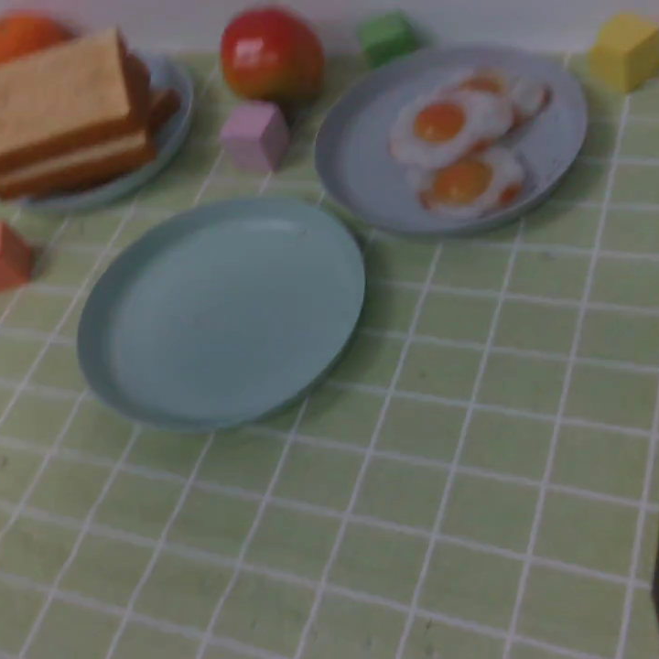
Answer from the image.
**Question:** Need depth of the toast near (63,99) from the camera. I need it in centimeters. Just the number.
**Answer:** 60.6

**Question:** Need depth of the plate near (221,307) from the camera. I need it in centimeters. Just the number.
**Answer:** 53.3

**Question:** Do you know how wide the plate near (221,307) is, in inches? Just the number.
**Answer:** 7.2

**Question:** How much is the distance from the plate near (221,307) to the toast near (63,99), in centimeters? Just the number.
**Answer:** 21.4

